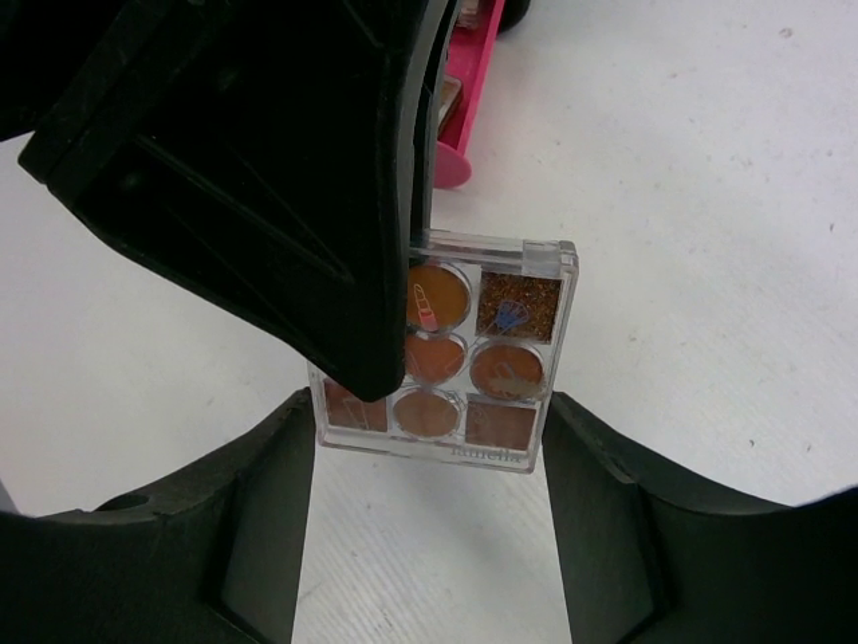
If I wanted my jaws lined up with the pulled-out pink drawer at pixel (472,81), how far would I slide sideways?
(A) 27 millimetres left (B) 27 millimetres right
=> (B) 27 millimetres right
The pulled-out pink drawer at pixel (472,81): how far in front of the fingers, along the direction the hand points?
(A) 450 millimetres (B) 242 millimetres (C) 130 millimetres
=> (B) 242 millimetres
